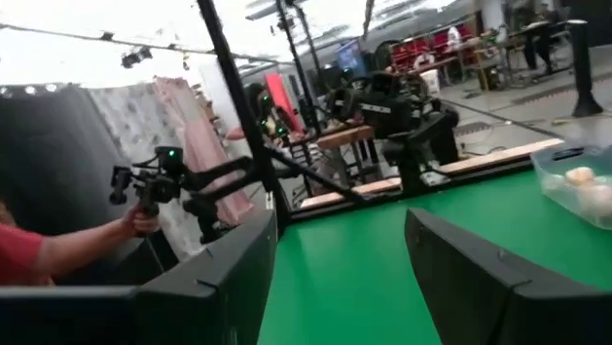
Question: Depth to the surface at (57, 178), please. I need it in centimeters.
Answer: 245.4 centimeters

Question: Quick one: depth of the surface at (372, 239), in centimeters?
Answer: 66.3 centimeters

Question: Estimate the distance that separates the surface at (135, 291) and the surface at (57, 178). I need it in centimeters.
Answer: 308.5 centimeters

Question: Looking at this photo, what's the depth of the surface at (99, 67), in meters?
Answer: 3.332 meters

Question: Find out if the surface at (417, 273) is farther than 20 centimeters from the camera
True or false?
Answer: false

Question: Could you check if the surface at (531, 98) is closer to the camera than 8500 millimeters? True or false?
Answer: true

